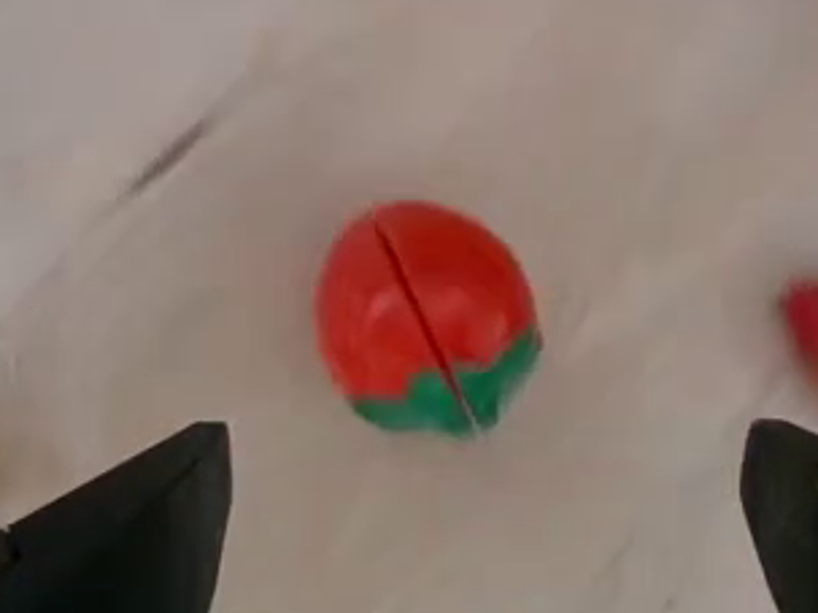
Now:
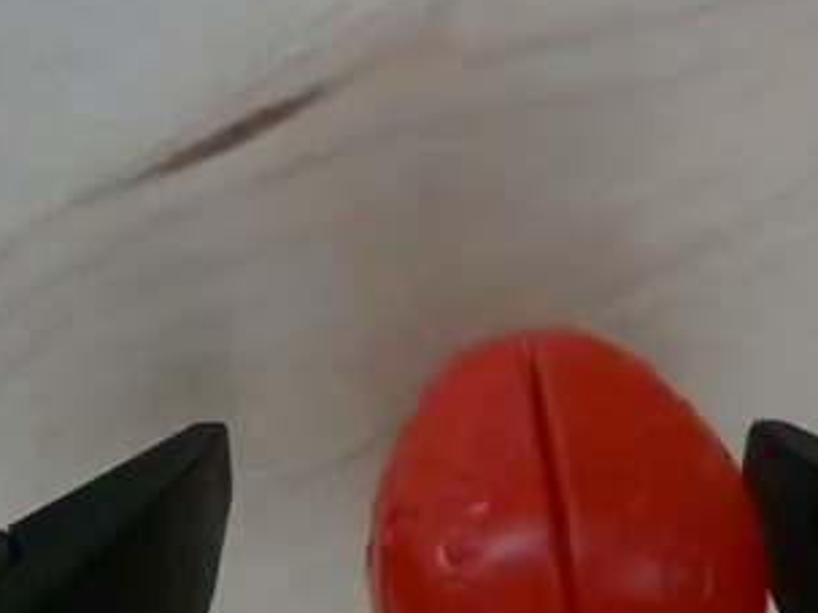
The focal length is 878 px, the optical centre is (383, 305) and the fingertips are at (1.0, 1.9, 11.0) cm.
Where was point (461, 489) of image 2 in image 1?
[354, 293]
